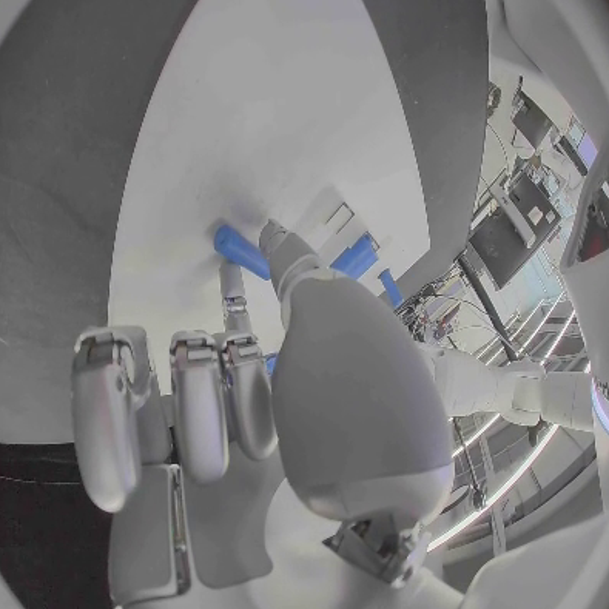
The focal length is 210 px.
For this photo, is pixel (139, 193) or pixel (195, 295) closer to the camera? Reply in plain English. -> Looks like pixel (139, 193).
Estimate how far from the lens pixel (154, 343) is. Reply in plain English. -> Its depth is about 0.157 meters.
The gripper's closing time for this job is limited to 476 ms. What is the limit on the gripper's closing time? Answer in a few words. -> 476 ms
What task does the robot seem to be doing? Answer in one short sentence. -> The robot seems to be picking up or handling an object on a table.
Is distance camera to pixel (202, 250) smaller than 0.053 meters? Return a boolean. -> false
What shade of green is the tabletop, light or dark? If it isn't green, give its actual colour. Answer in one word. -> White
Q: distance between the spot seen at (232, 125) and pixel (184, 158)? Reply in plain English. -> It's about 0.025 meters.
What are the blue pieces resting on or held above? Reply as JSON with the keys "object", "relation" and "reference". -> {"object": "blue pieces", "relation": "on or just above", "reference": "white table"}
